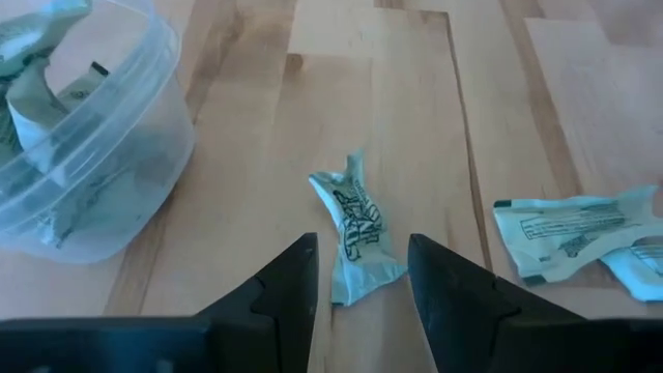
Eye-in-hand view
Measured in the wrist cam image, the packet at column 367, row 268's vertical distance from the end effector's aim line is 0.6 centimeters down.
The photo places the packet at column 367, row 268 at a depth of 10.9 centimeters.
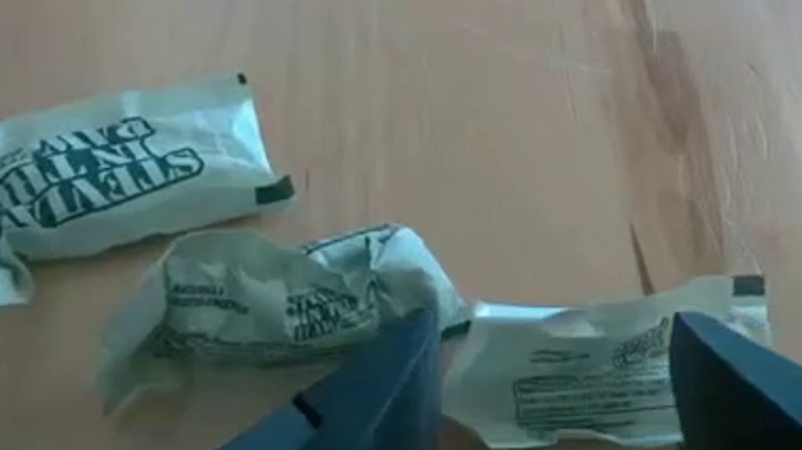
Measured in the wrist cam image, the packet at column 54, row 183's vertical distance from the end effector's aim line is 2.9 centimeters up.
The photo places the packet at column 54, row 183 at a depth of 9.7 centimeters.
